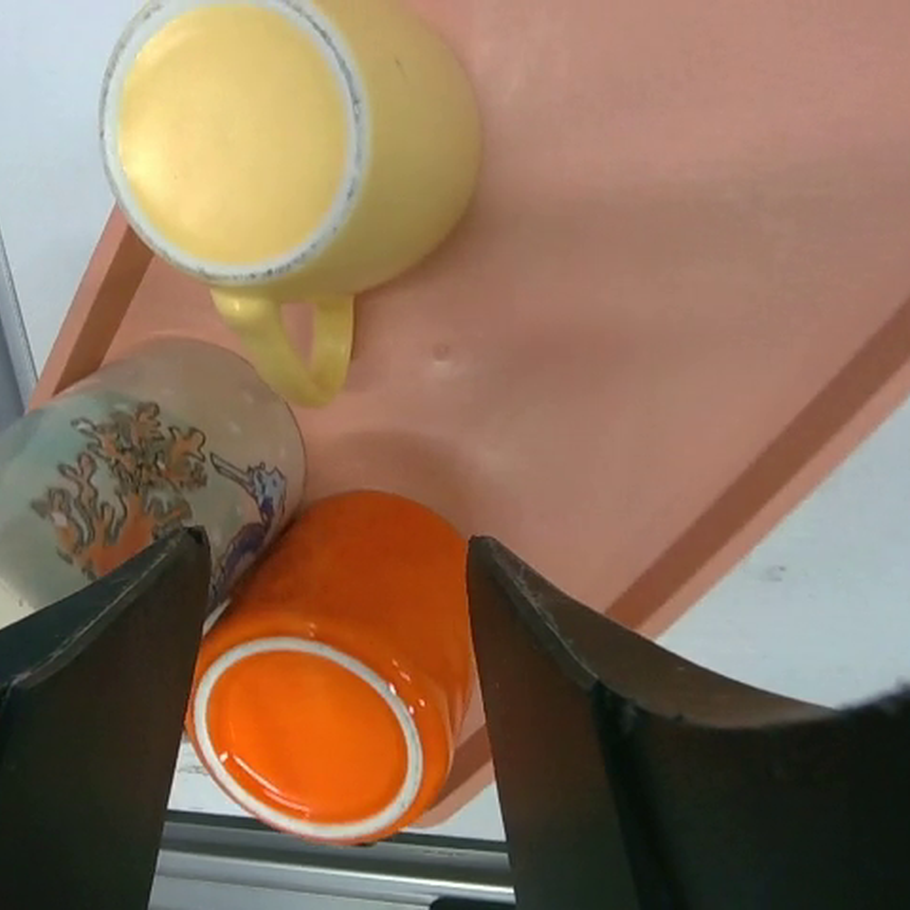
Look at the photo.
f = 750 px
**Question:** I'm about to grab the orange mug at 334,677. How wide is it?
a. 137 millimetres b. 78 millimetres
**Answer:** b. 78 millimetres

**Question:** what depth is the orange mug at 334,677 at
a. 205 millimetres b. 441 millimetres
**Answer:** a. 205 millimetres

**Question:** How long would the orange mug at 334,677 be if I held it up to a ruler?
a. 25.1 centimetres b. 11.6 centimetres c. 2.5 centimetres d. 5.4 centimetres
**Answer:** b. 11.6 centimetres

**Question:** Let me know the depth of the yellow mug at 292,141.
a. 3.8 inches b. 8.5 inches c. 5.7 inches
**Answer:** c. 5.7 inches

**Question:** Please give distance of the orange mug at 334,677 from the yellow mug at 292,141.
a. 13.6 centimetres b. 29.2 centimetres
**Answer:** a. 13.6 centimetres

